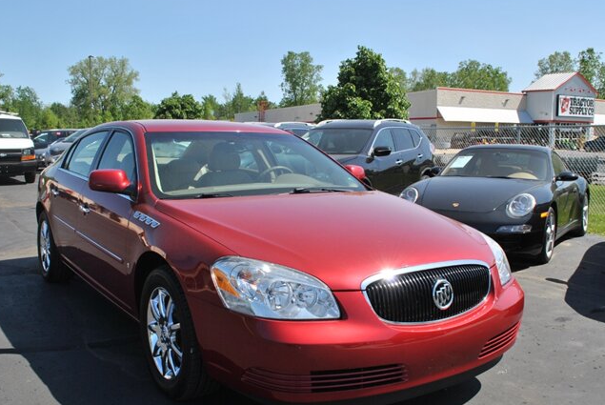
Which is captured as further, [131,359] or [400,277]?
[131,359]

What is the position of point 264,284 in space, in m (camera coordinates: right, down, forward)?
(-0.18, 0.38, 2.62)

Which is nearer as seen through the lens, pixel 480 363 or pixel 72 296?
pixel 480 363

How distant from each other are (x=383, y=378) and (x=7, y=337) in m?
3.02

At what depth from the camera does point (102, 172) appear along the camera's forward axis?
12.0ft

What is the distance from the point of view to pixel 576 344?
4.19m

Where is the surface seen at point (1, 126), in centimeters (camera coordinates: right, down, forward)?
(-937, -237, 1739)

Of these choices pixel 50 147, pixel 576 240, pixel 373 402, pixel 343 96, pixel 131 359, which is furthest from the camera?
pixel 343 96

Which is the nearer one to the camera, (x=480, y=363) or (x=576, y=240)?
(x=480, y=363)

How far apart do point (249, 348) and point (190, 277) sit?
544mm

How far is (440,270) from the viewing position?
286 centimetres

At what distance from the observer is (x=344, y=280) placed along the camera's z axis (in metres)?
2.63

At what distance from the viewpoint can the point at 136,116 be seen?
69830 millimetres

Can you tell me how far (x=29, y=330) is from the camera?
14.2ft

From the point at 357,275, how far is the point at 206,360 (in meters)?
0.89

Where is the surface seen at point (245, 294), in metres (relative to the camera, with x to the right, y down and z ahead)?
(-0.27, 0.43, 2.62)

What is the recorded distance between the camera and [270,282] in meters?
2.62

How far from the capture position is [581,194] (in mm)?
8466

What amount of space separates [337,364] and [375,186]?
24.6 feet

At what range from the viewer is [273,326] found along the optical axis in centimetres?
252

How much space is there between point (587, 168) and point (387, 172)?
25.3 feet

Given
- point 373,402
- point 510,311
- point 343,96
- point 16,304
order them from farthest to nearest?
point 343,96
point 16,304
point 510,311
point 373,402

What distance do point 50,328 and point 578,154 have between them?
1525 centimetres
